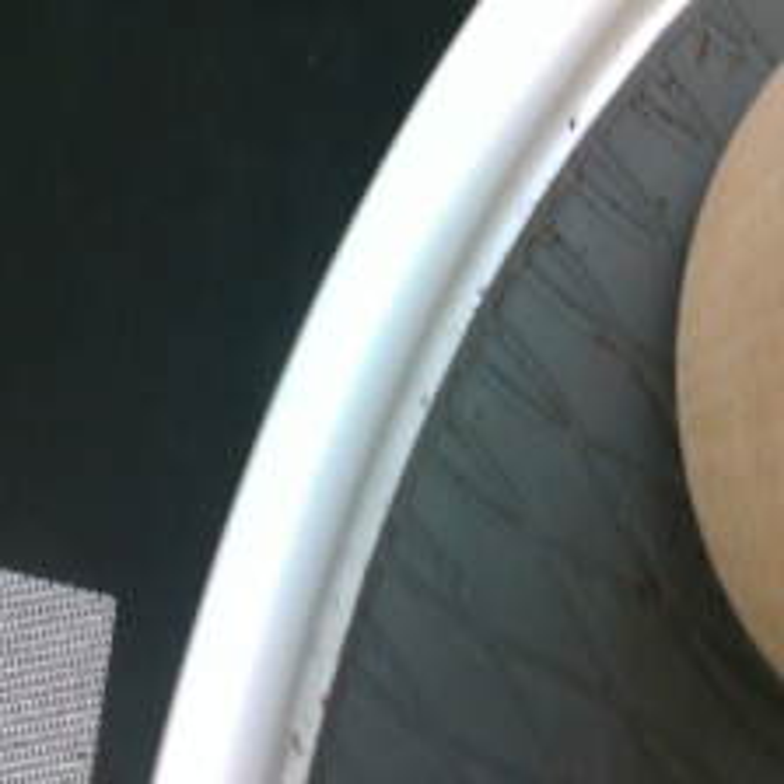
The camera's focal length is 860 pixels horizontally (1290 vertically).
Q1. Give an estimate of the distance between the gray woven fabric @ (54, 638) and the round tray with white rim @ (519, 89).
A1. 23.1 cm

